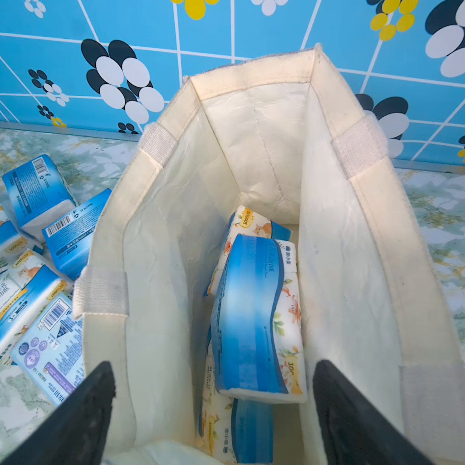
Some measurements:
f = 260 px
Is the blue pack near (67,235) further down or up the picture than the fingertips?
up
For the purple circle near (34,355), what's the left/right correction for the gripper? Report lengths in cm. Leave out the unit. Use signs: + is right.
-23.6
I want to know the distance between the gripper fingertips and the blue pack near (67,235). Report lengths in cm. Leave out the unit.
41.2
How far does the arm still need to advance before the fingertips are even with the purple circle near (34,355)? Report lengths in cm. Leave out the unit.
17.6
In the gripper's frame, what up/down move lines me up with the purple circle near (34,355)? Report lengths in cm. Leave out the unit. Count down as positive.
21.3
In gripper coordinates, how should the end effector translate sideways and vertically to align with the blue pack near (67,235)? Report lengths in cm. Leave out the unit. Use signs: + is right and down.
-23.6, 11.5
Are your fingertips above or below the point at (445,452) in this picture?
above
